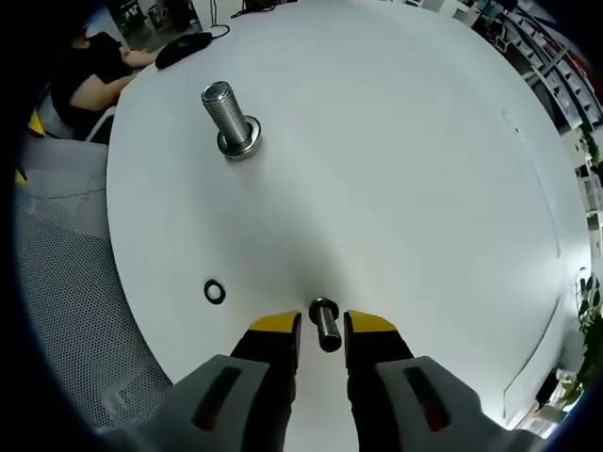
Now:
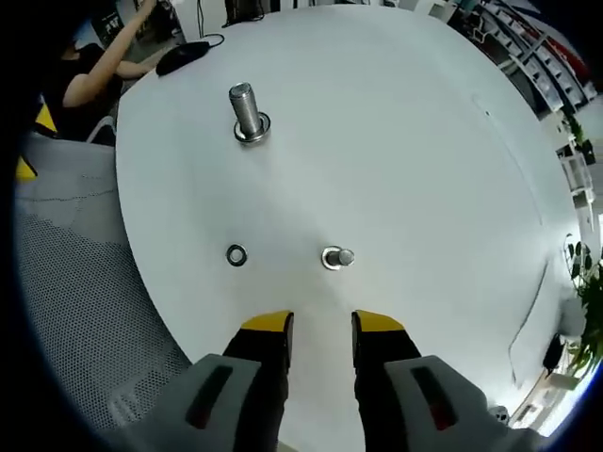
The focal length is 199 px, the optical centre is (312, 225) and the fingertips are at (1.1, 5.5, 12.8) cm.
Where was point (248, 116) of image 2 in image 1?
[230, 123]
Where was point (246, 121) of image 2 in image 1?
[229, 129]
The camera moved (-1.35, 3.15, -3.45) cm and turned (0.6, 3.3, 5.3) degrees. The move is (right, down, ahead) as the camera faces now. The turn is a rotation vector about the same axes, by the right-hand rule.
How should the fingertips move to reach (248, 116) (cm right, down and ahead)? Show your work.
Same point in image 1: (230, 123)
Lens distortion: noticeable, but triangulation still works here
With the camera's turn undone = (230, 123) rotated by (-0.6, -3.3, -5.3) degrees = (207, 132)
Shift in x = 207 - 248 = -41 px
Pixels from centre = 207 - 312 = -105 px
Depth = (focal length * move right - pixels from centre * move ahead) / shift = (199 * (-1.35) - (-105) * (-3.45)) / (-41) = (-268.65 - 362.25) / (-41) = -630.9 / (-41) = 15.4 cm
Right of the camera: about -5.9 cm
Down from the camera: about -10.0 cm
From the fingertips = (right, down, depth) - fingertips = (-5.9, -10.0, 15.4) - (1.1, 5.5, 12.8) = (-7.0, -15.5, 2.6) cm
Is that point where the fingertips would close? no
